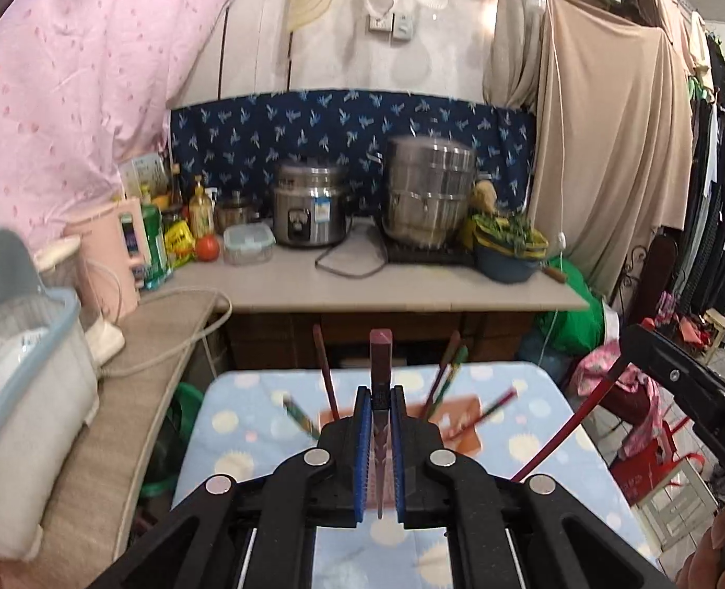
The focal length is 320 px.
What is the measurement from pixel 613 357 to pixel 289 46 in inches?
68.31

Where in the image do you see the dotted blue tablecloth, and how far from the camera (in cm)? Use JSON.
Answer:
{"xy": [244, 443], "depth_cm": 43.8}

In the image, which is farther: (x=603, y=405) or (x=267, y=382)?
(x=603, y=405)

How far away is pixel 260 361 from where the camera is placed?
95.0cm

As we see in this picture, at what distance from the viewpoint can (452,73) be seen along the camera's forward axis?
3.531ft

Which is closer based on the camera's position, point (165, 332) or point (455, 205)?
point (165, 332)

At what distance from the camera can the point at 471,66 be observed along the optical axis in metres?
1.062

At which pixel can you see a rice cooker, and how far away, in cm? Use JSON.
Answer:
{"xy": [309, 208], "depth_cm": 91.9}

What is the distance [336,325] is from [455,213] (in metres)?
0.475

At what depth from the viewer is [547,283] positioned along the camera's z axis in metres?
0.935

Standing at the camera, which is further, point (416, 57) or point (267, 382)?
point (416, 57)

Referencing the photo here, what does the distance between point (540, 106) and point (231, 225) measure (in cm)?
124.7

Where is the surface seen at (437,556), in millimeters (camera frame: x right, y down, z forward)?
(88, 321, 289)

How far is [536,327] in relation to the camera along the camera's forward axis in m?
1.045

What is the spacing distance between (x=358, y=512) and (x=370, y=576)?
34.8 cm

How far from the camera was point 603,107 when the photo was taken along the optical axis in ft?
2.807

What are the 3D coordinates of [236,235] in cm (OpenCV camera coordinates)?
(-38.3, -18.1, 91.7)

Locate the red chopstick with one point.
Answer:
(573, 427)

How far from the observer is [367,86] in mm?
1089

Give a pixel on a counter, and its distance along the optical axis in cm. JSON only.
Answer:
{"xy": [432, 296], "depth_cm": 79.9}

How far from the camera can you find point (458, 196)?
2.865ft

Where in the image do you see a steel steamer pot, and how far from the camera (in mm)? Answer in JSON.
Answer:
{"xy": [429, 192], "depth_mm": 849}

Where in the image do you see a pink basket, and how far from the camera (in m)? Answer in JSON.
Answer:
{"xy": [471, 443], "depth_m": 0.344}
